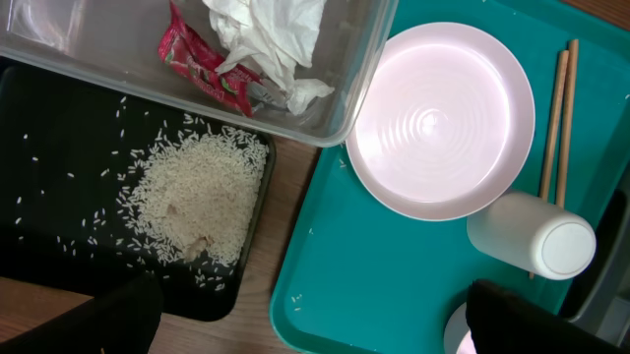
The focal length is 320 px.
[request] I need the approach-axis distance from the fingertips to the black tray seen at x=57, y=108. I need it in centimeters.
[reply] approximately 21.9 cm
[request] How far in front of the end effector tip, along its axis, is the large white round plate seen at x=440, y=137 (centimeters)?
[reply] approximately 23.7 cm
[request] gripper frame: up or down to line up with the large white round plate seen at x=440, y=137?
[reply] down
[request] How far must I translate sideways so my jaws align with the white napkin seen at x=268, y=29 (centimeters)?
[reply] 3.8 cm left
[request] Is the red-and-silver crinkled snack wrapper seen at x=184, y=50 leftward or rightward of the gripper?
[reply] left
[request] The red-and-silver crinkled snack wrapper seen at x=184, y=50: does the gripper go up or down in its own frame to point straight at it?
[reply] up
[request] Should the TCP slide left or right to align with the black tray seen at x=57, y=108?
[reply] left
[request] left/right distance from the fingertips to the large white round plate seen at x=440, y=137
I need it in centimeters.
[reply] 12.5 cm right
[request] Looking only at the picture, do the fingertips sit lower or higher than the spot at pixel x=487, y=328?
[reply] higher
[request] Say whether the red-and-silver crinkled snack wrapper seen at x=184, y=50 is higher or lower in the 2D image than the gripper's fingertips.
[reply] higher
